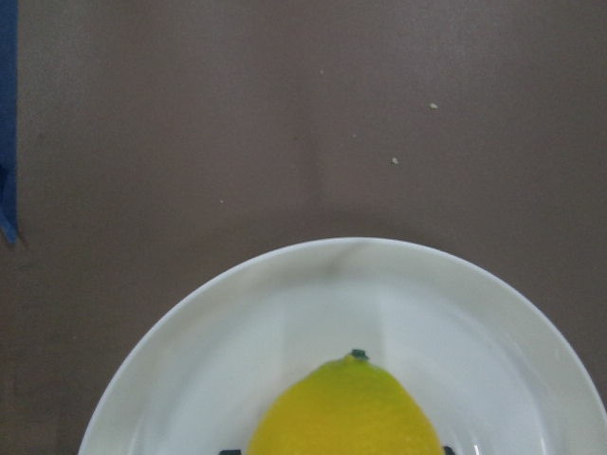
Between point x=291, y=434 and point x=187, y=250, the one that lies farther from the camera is point x=187, y=250.
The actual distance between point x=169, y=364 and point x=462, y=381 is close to eleven centimetres.
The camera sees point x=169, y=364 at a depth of fifteen centimetres.
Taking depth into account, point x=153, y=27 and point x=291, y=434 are fifteen centimetres apart.
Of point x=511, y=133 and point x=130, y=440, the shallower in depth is point x=130, y=440.
